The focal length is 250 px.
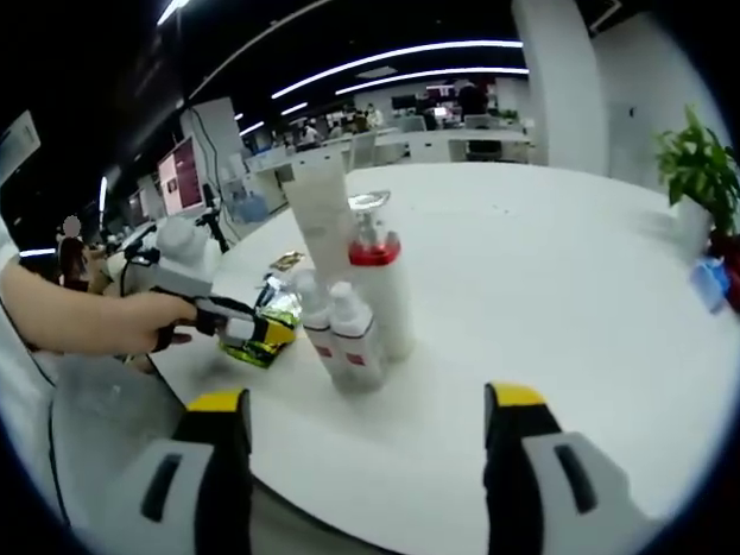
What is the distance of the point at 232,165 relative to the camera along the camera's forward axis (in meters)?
3.352

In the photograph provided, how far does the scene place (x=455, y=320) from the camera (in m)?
0.277

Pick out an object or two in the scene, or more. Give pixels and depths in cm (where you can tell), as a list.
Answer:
- round white table (561, 266): 30.1 cm
- tall white tube (322, 220): 20.4 cm
- sachet (274, 307): 35.8 cm
- potted plant (702, 172)
- red collar (375, 253): 18.7 cm

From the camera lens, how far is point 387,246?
0.189 meters

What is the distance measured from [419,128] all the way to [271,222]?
11.609 feet

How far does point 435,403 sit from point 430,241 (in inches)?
11.88

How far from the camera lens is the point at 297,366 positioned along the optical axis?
10.60 inches

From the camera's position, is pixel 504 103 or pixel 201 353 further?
pixel 504 103

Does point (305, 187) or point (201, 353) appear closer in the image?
point (305, 187)

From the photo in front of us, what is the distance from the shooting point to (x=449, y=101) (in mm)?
3617

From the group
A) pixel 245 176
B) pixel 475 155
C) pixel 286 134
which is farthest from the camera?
pixel 286 134

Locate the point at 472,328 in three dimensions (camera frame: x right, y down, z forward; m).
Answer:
(0.116, 0.058, 0.262)

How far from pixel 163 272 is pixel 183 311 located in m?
0.044

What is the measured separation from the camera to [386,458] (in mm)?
166

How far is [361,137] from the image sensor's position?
6.002 feet

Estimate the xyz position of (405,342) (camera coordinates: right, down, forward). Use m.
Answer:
(0.035, 0.065, 0.239)

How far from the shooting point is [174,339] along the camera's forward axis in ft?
0.757

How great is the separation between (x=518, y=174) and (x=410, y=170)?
0.435 m
